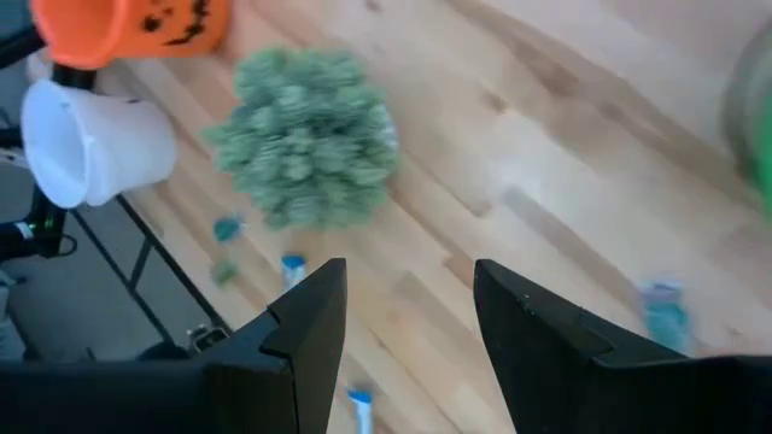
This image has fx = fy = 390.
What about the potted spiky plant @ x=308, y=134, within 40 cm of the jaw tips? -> Yes
